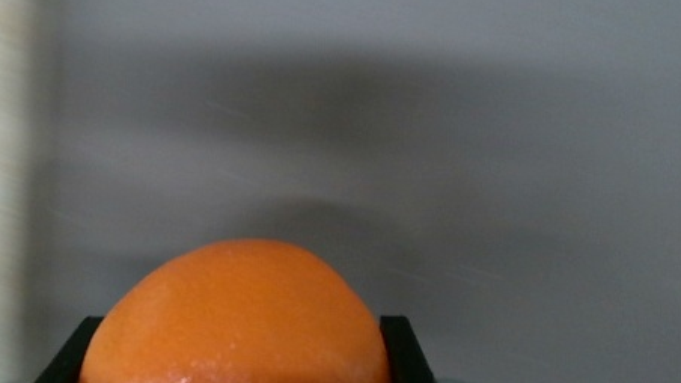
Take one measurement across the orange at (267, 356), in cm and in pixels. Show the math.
Physical size ≈ 6.5 cm
Opposite edges: (85, 356), (386, 356)
Size in pixels = 386 − 85 = 301 px
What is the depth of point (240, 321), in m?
0.118
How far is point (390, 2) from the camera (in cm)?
18.9
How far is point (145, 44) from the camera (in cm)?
19.7
